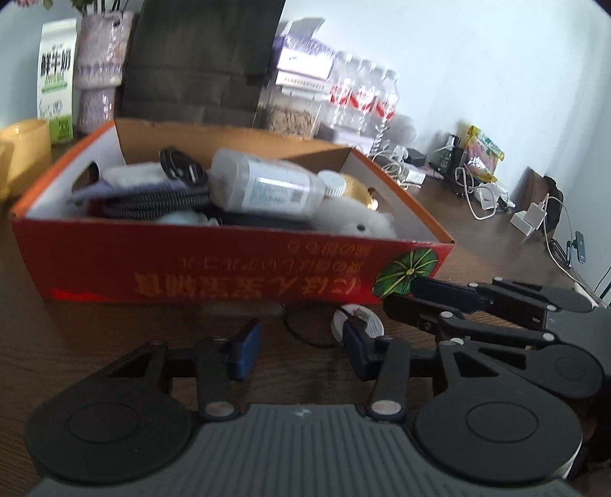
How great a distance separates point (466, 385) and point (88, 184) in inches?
12.01

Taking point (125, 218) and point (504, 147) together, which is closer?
point (125, 218)

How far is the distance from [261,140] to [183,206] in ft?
0.646

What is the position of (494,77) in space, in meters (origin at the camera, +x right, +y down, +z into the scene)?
(0.584, -0.542, 0.599)

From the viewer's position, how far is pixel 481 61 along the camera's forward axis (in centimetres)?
56.1

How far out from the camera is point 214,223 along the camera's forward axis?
0.609ft

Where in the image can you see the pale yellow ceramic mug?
(22,156)

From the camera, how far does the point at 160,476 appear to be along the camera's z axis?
0.035 m

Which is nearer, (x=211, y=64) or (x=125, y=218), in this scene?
(x=125, y=218)

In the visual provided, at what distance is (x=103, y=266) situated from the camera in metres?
0.139

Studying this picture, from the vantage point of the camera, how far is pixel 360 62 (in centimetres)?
52.3

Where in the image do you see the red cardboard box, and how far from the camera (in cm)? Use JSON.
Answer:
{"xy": [214, 280], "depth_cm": 17.0}

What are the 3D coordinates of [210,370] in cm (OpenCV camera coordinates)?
(-2.7, 3.4, 7.6)

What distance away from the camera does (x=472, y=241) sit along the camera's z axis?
433 millimetres

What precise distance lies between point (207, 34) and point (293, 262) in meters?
0.451

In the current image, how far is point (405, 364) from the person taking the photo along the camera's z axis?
3.18 inches

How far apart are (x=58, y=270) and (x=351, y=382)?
20.4cm

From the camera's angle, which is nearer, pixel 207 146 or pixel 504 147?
pixel 207 146

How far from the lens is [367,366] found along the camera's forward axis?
0.318 ft
